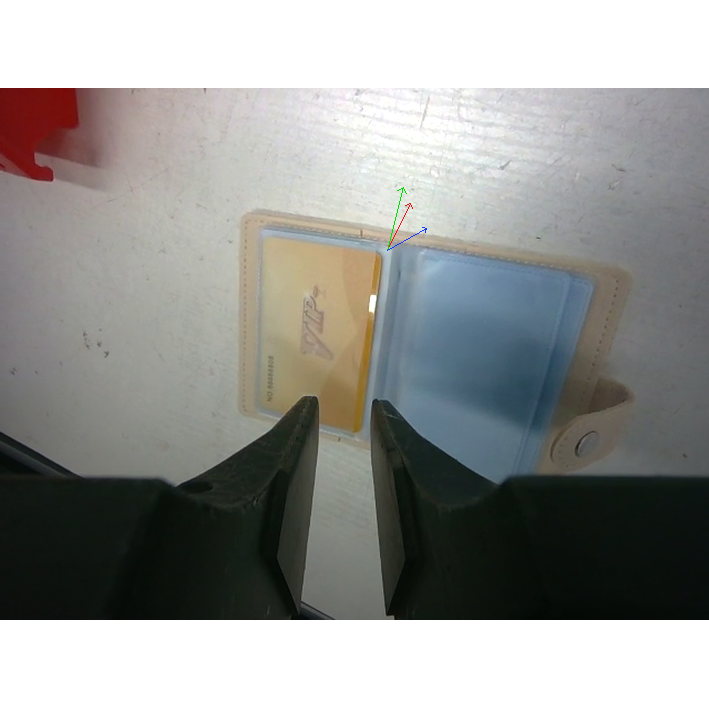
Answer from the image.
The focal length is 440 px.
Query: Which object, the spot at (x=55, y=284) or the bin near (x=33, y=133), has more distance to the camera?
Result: the spot at (x=55, y=284)
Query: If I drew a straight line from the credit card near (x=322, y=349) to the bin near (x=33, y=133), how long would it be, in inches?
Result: 6.7 inches
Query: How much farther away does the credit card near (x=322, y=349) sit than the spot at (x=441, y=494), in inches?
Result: 5.3 inches
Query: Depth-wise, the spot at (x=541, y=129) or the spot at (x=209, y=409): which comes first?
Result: the spot at (x=541, y=129)
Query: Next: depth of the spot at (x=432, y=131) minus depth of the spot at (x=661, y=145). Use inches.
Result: 0.9 inches
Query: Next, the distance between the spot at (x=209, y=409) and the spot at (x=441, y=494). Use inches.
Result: 8.0 inches
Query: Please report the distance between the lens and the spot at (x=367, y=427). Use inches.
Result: 8.2 inches
